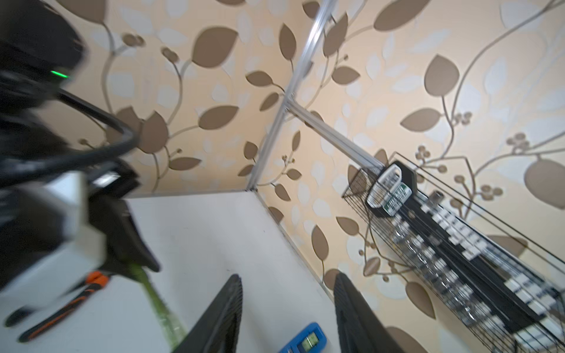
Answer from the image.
Point (242, 170) is how far from the camera? [m]
0.946
Point (150, 103) is how far from the camera? [m]
0.592
Point (375, 131) is how far from the camera? [m]
0.612
Point (142, 150) is how far from the camera? [m]
0.649
Point (274, 14) is how far from the camera? [m]
0.664
Point (462, 296) is how far from the camera? [m]
0.334
